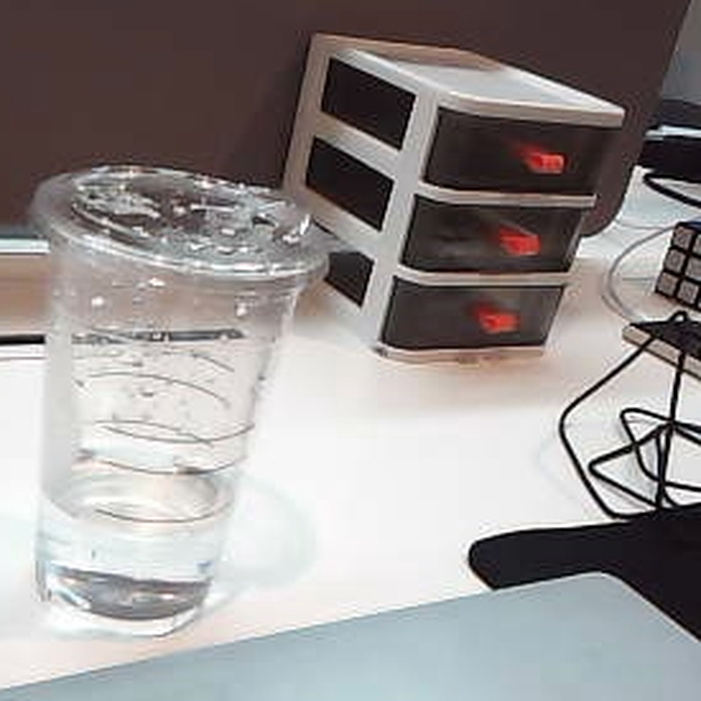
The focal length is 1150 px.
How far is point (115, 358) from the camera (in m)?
0.350
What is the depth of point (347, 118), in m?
0.708
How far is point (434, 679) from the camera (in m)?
0.375
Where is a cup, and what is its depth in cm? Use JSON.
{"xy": [182, 271], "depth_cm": 33.3}
